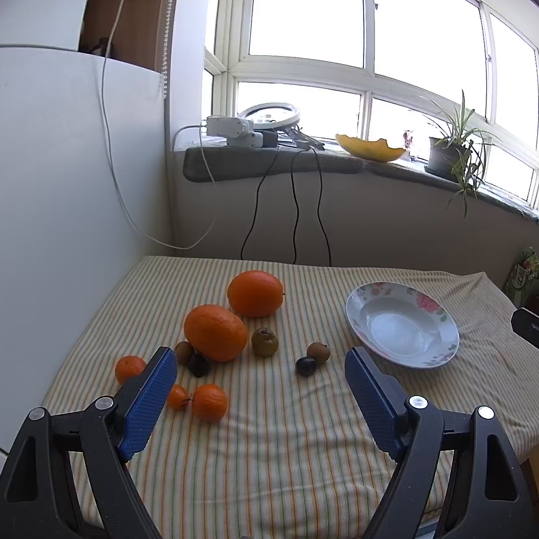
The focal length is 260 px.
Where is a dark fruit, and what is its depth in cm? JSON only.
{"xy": [265, 341], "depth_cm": 29.8}
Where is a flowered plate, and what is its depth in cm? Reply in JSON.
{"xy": [403, 324], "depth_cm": 34.6}
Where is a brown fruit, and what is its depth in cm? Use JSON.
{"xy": [319, 351], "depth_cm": 28.9}
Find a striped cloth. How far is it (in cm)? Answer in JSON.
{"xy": [292, 471], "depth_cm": 18.4}
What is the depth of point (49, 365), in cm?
23.2
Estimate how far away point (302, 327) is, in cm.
35.0
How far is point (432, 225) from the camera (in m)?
0.59
